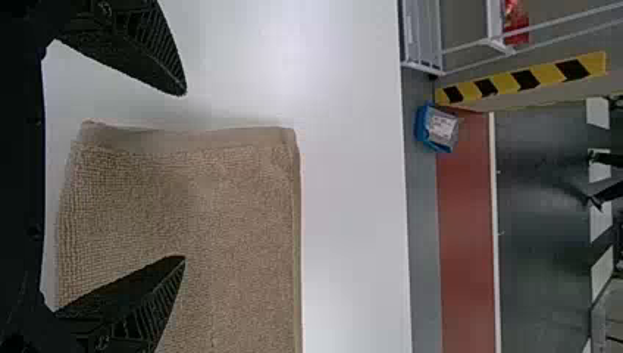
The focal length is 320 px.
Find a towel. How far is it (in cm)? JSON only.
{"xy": [188, 194], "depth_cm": 22.7}
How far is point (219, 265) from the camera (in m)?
0.241
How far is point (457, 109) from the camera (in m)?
2.226
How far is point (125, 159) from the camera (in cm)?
19.8
